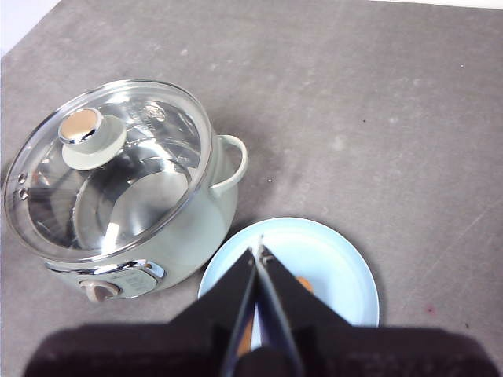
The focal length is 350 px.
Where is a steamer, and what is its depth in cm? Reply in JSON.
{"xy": [224, 209], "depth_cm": 41.3}
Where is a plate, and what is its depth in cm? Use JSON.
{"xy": [329, 259], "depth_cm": 42.5}
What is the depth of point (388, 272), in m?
0.413
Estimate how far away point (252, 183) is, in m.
0.507
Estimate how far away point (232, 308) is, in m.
0.085
